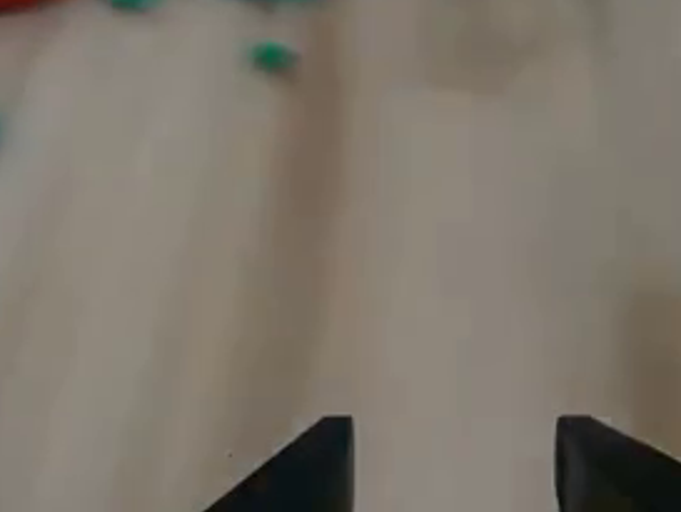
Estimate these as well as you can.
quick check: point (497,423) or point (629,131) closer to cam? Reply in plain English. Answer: The closer one is point (497,423).
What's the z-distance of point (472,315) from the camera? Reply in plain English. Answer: 11.5 in.
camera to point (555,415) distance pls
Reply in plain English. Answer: Somewhere near 10.5 in.
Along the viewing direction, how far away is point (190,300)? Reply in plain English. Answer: 11.7 in from the camera.
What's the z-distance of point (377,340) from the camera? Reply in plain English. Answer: 11.3 in from the camera.
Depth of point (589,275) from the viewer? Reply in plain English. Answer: Point (589,275) sits about 12.0 in away.
